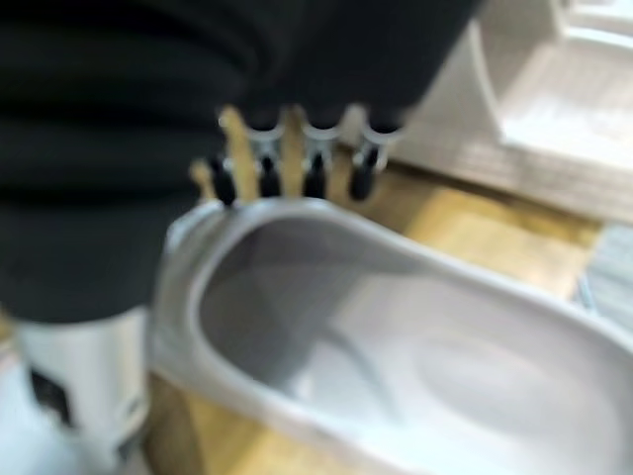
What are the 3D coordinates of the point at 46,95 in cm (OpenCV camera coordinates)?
(-3.7, -2.3, 4.5)

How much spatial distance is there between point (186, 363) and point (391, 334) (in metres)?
0.094

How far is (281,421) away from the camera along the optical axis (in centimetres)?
12.4

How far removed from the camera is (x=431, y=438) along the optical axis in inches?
5.59

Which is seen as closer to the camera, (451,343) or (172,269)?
(172,269)

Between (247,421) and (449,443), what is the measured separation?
0.329 ft

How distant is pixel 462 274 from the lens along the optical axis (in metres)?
0.135

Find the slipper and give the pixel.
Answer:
(395, 366)

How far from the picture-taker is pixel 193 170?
0.061 m

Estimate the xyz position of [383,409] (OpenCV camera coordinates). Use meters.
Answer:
(0.036, 0.070, 0.142)

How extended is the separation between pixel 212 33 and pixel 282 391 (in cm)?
14.0

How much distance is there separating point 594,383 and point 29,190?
0.658 ft

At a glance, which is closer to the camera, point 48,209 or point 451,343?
point 48,209

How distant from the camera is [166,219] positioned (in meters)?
0.063

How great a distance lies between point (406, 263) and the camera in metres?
0.142

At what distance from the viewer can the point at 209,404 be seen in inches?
6.82

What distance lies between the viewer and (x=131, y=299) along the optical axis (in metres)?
0.066

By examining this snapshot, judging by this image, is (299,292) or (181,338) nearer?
(181,338)
